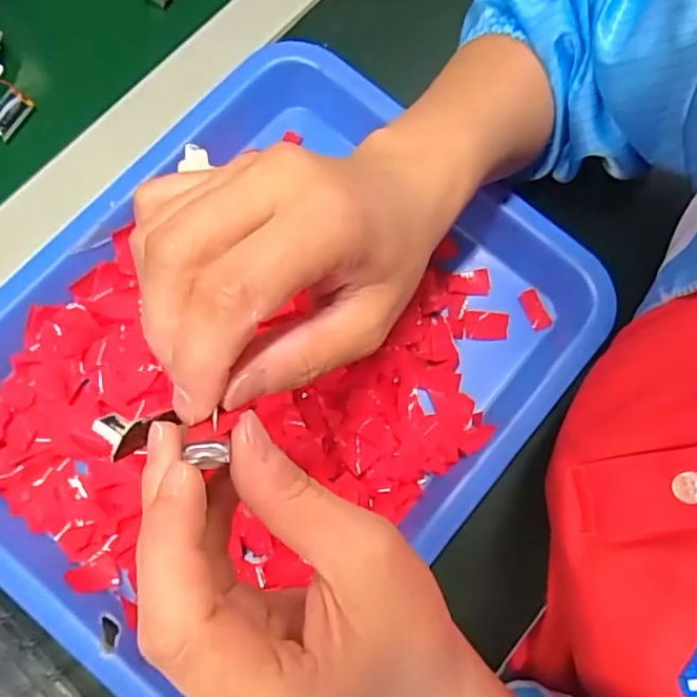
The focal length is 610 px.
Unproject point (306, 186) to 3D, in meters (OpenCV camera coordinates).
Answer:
(-0.012, -0.045, 0.175)

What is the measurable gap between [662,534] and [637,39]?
209 millimetres

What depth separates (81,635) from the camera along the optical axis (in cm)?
28.2

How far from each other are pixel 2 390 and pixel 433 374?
238 millimetres

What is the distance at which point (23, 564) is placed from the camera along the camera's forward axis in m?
0.293

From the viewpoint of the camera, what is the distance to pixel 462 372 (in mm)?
348

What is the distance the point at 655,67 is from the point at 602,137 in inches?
1.74

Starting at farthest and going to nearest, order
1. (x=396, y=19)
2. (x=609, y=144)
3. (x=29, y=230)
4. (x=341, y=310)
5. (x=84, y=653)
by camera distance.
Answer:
(x=396, y=19) → (x=29, y=230) → (x=609, y=144) → (x=84, y=653) → (x=341, y=310)

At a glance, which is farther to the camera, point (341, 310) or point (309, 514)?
point (341, 310)

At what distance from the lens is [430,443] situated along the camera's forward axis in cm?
33.4

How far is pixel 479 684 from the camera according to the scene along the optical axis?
19.9 cm

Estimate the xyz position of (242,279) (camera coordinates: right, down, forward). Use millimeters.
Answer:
(-27, -17, 158)

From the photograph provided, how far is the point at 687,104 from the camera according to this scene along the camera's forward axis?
26.4 cm

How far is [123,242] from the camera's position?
0.347 metres

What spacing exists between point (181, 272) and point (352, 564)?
95mm

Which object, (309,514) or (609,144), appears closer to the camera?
(309,514)

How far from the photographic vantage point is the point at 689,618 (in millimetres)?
195

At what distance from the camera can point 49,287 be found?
335mm

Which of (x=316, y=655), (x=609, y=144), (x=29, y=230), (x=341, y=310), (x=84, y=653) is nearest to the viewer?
(x=316, y=655)

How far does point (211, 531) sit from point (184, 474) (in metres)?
0.050

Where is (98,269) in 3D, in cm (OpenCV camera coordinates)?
(-14.0, -4.3, 34.8)

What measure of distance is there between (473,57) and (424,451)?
7.91 inches

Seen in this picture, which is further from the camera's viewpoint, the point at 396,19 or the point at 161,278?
the point at 396,19
